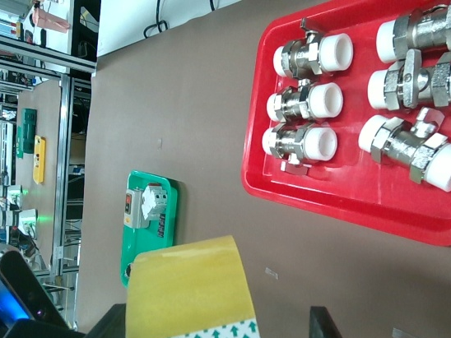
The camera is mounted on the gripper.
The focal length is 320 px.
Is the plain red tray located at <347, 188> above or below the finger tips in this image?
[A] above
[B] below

A

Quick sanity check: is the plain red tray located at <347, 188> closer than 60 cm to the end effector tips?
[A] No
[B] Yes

B

